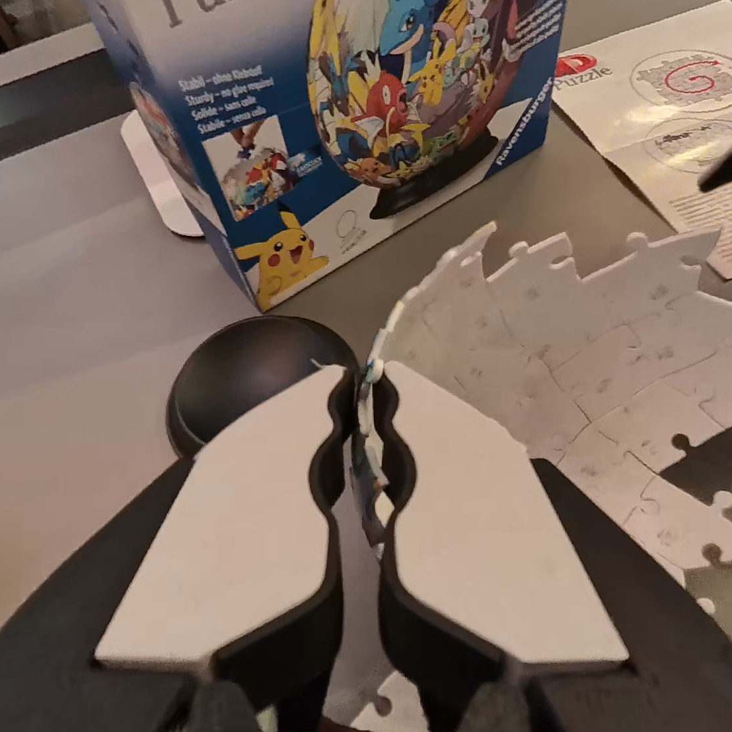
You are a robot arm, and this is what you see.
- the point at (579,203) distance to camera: 28.8 centimeters
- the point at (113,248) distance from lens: 32.3 centimeters
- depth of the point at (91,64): 46.9 centimeters
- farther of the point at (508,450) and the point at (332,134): the point at (332,134)
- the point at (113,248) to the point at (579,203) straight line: 26.4 centimeters
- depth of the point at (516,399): 19.0 centimeters
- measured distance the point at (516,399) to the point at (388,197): 13.4 centimeters
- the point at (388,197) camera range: 27.5 centimeters
